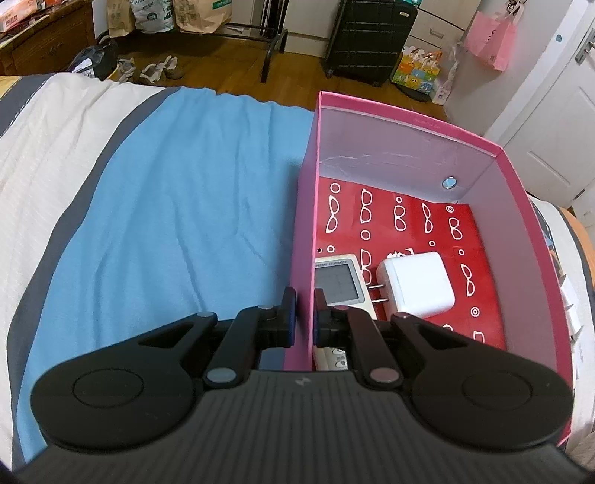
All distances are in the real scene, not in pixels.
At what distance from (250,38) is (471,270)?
1422mm

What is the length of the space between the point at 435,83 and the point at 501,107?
56.4cm

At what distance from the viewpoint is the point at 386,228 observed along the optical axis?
26.5 centimetres

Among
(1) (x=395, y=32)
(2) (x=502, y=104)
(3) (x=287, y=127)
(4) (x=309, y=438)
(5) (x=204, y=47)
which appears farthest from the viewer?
(5) (x=204, y=47)

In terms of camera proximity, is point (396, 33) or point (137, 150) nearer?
point (137, 150)

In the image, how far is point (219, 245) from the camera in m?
0.24

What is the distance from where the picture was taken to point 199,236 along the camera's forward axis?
0.774 ft

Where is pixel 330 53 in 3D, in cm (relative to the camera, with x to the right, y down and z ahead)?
(15.1, -89.8, 118.1)

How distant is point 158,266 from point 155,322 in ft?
0.16

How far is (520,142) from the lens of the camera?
100.4 cm

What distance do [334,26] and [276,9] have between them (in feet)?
1.15

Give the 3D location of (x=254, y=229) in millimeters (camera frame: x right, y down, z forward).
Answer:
(-41, -4, 250)

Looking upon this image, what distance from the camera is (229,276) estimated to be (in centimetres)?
22.3

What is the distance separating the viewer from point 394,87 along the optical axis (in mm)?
1397

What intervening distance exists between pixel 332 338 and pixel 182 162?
0.25m

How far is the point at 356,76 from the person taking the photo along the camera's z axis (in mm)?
1297

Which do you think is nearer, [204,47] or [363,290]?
[363,290]

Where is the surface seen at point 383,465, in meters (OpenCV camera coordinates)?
(0.015, 0.041, 0.034)

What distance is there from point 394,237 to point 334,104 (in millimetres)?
137

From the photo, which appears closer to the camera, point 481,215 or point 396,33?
point 481,215

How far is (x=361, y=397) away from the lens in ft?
0.18

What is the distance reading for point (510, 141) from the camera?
3.368 feet

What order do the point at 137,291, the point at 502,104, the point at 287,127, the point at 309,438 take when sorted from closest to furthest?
the point at 309,438 < the point at 137,291 < the point at 287,127 < the point at 502,104
